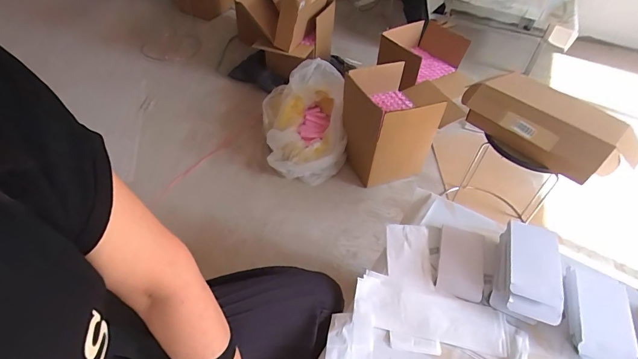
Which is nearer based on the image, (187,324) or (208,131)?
(187,324)

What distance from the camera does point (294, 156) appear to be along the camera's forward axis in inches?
56.35

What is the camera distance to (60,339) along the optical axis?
250 mm

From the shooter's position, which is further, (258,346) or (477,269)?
(477,269)

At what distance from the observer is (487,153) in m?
1.395

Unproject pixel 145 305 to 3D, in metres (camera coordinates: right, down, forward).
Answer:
(-0.191, 0.139, 0.392)

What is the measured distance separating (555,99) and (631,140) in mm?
217

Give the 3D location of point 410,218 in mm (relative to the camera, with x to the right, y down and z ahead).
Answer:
(209, 89, 810)

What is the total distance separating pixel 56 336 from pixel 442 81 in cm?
157.4

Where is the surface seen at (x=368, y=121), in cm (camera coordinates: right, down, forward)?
(18.5, -21.4, 132.0)

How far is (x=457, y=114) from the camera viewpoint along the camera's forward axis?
132.4cm

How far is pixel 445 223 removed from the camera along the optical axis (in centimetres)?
80.0

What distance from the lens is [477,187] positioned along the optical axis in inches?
57.79

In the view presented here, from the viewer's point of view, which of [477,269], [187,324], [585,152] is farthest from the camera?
[585,152]

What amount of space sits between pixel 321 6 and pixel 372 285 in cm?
145.6

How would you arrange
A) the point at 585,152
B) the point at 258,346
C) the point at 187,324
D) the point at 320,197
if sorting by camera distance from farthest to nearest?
the point at 320,197
the point at 585,152
the point at 258,346
the point at 187,324

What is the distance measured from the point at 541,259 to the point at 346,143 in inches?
37.05

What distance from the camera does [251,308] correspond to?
61.5 cm

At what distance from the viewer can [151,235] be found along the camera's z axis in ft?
1.159

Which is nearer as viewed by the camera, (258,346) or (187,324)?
(187,324)

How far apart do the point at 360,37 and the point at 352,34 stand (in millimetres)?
70

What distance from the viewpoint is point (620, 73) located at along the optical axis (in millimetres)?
2033

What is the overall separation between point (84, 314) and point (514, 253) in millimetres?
644
